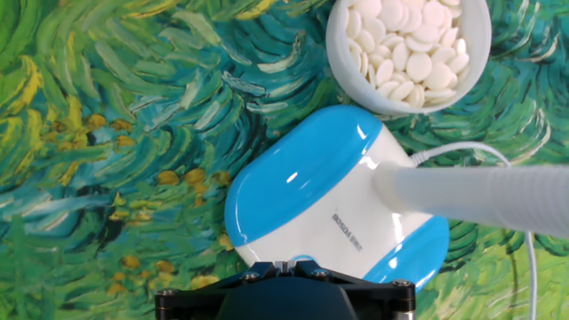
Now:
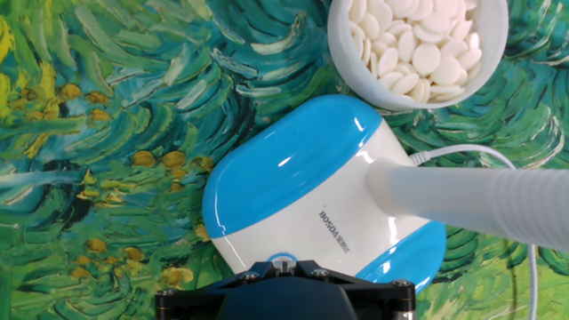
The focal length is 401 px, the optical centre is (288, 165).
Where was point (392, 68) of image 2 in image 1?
[388, 77]
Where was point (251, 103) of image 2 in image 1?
[261, 119]
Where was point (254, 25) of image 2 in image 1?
[259, 47]
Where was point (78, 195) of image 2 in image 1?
[110, 216]
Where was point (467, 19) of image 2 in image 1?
[453, 26]
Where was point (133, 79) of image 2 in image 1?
[153, 105]
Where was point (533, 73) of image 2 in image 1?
[518, 70]
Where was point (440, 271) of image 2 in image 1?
[446, 261]
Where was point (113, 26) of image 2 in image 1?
[131, 58]
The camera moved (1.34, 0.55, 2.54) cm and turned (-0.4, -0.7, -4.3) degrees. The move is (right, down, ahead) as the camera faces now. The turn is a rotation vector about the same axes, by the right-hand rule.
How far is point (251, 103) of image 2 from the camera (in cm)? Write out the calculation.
Same point in image 1: (261, 119)
Lens distortion: small
Without the rotation = (261, 119) rotated by (0.4, 0.7, 4.3) degrees = (270, 114)
Parallax in x = 270 - 251 = 19 px
Pixels from centre = 270 - 288 = -18 px
Depth = (focal length × move right - pixels from centre × move ahead) / parallax = (401 × 1.34 - (-18) × 2.54) / 19 = (537.34 - (-45.72)) / 19 = 583.06 / 19 = 30.7 cm
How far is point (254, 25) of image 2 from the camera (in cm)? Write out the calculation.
Same point in image 1: (259, 47)
Lens distortion: small
Without the rotation = (259, 47) rotated by (0.4, 0.7, 4.3) degrees = (273, 42)
Parallax in x = 273 - 254 = 19 px
Pixels from centre = 273 - 288 = -15 px
Depth = (focal length × move right - pixels from centre × move ahead) / parallax = (401 × 1.34 - (-15) × 2.54) / 19 = (537.34 - (-38.1)) / 19 = 575.44 / 19 = 30.3 cm
